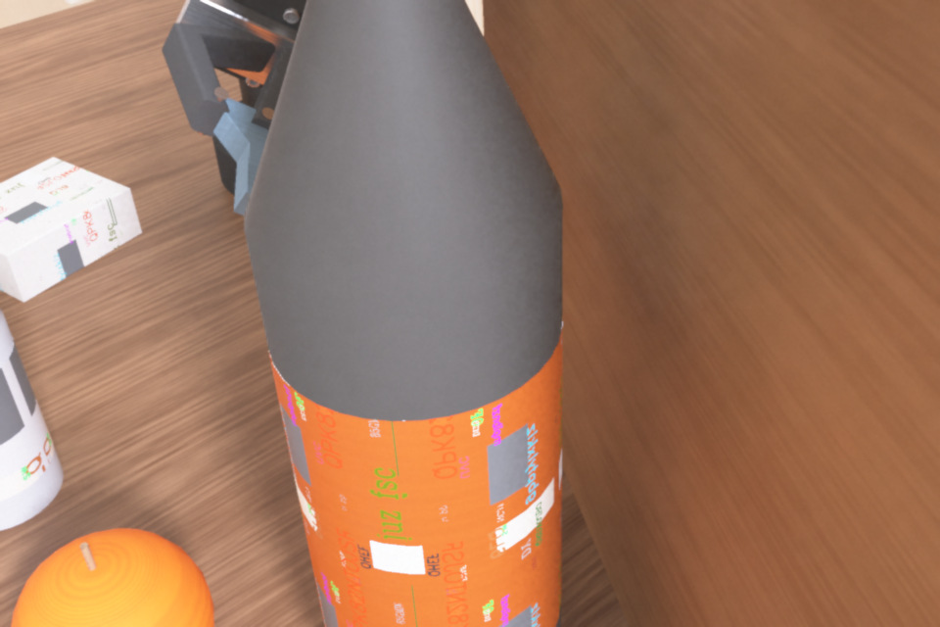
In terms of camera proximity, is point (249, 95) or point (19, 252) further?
point (249, 95)

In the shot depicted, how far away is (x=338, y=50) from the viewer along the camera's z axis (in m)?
0.22

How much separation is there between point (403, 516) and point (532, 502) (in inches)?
1.43

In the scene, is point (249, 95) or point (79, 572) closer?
point (79, 572)

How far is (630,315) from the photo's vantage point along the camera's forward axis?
317 mm

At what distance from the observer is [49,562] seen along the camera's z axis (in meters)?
0.35

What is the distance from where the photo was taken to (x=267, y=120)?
1.059 ft

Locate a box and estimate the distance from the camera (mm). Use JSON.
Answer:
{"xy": [59, 224], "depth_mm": 560}

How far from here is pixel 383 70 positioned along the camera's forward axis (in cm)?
21.7

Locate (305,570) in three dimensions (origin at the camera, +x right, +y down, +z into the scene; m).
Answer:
(-0.062, 0.097, 0.408)

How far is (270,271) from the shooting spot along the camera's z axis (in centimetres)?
24.1

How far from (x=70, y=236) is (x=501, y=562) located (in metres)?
0.37

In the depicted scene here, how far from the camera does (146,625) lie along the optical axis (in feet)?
1.08

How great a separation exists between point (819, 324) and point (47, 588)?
0.25m

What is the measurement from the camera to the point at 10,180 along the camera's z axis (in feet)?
1.97

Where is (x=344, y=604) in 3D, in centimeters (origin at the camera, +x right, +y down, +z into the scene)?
(-3.5, 8.2, 30.4)

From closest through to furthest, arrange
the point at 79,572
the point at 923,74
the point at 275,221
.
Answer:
the point at 923,74, the point at 275,221, the point at 79,572

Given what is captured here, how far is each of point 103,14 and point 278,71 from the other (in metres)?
0.62
